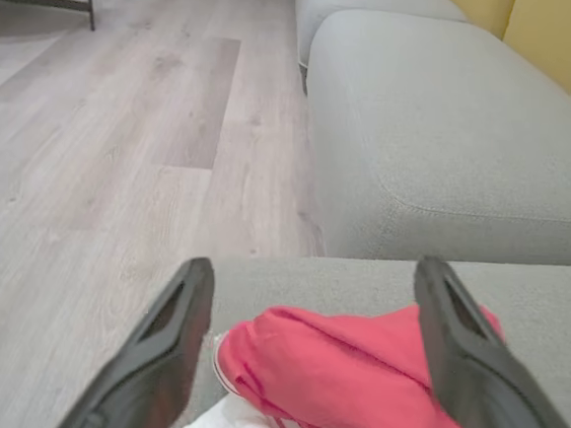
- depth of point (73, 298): 96.3 cm.
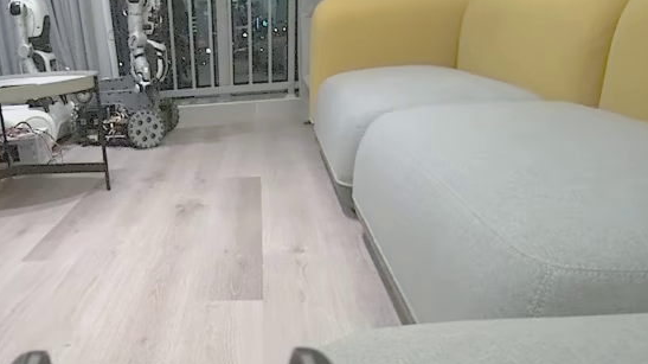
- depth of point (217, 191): 233.1 cm.
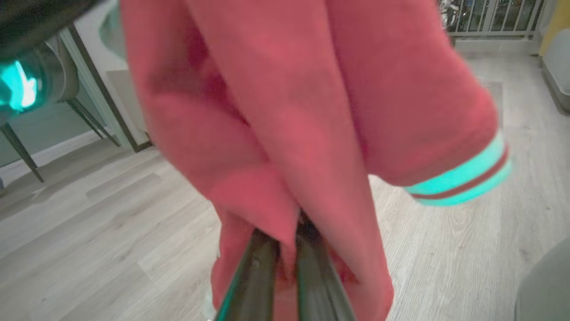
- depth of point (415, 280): 57.1 cm.
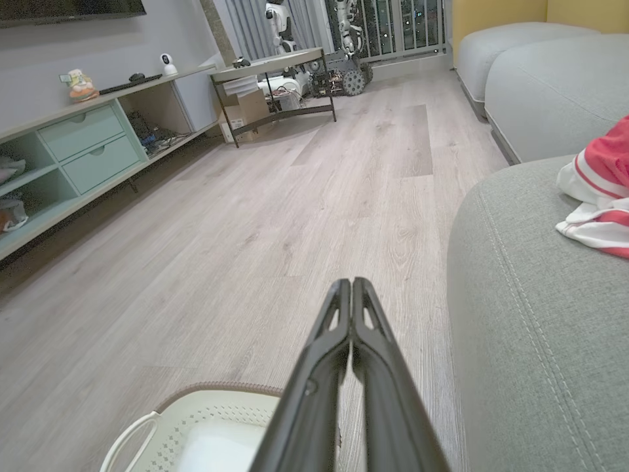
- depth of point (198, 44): 279.5 cm.
